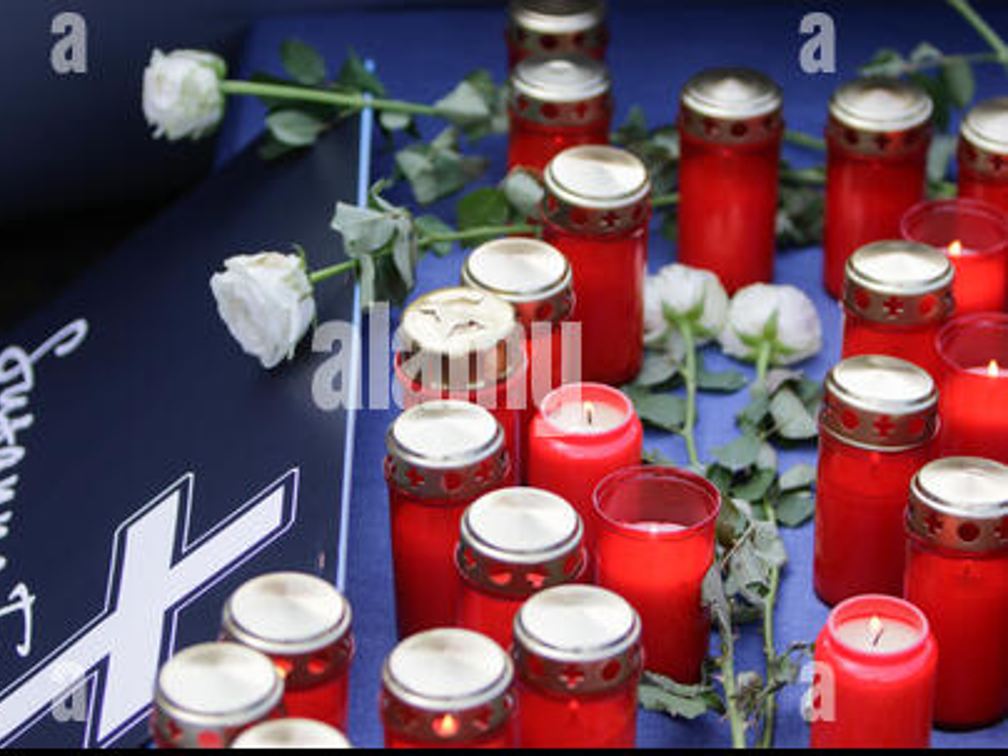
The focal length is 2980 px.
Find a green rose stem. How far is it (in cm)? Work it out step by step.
Position in the image: (432, 240)
Edges: (308, 275), (535, 225)
Size in the image = sqrt((535 - 308)^2 + (275 - 225)^2) = 232 px
True size: about 14.1 cm
Depth = focal length * true size / size in the image = 2980 * 14.1 / 232 = 181.1 cm
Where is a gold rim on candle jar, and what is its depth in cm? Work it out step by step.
Position in the image: (577, 639)
Edges: (515, 639), (639, 639)
Size in the image = 639 - 515 = 124 px
True size: about 5.8 cm
Depth = focal length * true size / size in the image = 2980 * 5.8 / 124 = 139.4 cm
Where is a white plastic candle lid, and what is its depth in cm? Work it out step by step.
Position in the image: (288, 612)
Edges: (225, 612), (348, 615)
Size in the image = sqrt((348 - 225)^2 + (615 - 612)^2) = 123 px
True size: about 5.8 cm
Depth = focal length * true size / size in the image = 2980 * 5.8 / 123 = 140.5 cm
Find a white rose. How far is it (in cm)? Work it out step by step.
Position in the image: (265, 303)
Edges: (248, 255), (285, 358)
Size in the image = sqrt((285 - 248)^2 + (358 - 255)^2) = 109 px
True size: about 6.1 cm
Depth = focal length * true size / size in the image = 2980 * 6.1 / 109 = 166.8 cm
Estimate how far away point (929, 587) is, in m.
1.499
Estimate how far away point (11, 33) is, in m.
2.059
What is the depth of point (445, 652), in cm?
138.3
